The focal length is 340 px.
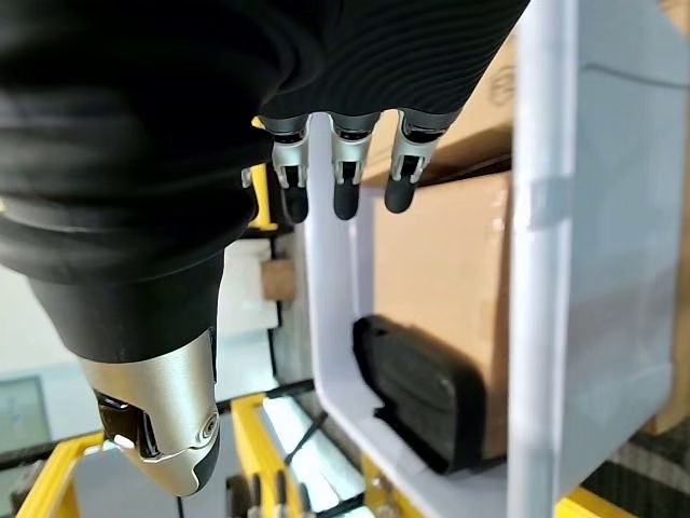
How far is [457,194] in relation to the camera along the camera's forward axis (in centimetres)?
34.5

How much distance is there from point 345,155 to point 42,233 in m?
0.120

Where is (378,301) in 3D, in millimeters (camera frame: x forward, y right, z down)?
(527, 79, 40)

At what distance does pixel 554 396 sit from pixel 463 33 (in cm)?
24.0

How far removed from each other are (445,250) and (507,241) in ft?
0.261

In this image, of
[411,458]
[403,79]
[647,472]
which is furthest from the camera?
[647,472]

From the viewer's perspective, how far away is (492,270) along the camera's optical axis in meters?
0.315

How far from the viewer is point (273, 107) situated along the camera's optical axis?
0.302 ft

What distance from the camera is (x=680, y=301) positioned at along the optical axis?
371mm

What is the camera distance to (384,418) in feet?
1.527

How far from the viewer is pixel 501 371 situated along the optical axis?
33.6 cm

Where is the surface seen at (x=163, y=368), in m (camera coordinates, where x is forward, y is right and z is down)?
(0.071, -0.034, 0.019)

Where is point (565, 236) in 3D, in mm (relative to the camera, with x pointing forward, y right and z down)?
(212, 148, -24)

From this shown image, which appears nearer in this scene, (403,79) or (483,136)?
(403,79)

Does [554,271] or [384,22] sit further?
[554,271]

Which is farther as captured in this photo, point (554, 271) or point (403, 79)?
point (554, 271)

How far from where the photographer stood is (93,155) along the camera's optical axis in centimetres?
4.5

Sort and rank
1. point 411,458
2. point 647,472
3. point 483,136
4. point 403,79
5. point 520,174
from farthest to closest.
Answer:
point 647,472, point 411,458, point 483,136, point 520,174, point 403,79

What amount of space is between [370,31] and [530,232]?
0.193 m

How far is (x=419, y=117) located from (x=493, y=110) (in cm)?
19.4

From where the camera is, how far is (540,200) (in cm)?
20.9

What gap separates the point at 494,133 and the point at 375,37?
25.1cm

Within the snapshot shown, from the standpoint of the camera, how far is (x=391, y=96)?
0.086m
